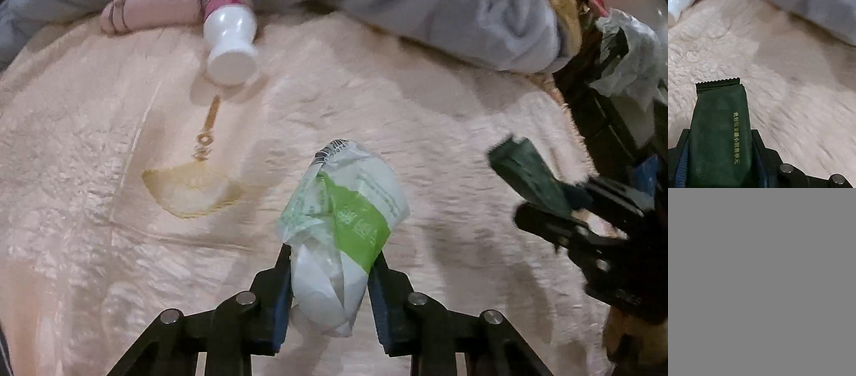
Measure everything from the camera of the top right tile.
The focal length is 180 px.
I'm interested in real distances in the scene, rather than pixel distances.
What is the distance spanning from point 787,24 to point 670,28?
0.17m

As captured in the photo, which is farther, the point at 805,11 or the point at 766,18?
the point at 766,18

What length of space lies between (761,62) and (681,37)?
0.12 m

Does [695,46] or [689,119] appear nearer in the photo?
[689,119]

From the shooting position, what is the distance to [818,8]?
0.17 meters

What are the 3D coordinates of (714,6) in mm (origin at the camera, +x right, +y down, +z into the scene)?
(-67, -136, 243)

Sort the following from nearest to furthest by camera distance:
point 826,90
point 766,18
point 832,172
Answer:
1. point 832,172
2. point 826,90
3. point 766,18

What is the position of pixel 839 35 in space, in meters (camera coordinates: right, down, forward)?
(0.084, -0.058, 0.169)

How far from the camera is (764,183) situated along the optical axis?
0.246 ft

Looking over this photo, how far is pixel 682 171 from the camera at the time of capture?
0.08 m

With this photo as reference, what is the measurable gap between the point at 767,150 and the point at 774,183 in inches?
0.97

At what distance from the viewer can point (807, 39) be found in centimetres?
22.1

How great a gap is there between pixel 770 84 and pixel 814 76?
0.167 feet

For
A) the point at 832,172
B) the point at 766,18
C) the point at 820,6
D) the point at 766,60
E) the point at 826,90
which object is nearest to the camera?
the point at 832,172

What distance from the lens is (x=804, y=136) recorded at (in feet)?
0.51

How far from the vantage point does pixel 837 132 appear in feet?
0.51

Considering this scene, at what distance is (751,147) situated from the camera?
9.8 centimetres

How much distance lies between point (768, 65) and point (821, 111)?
7.9cm

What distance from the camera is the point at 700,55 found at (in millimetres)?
210

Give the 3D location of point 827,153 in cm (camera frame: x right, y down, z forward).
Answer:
(6.1, 5.2, 14.5)

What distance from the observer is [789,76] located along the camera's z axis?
0.630ft

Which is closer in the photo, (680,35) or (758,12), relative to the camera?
(680,35)

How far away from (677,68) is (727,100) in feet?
0.41
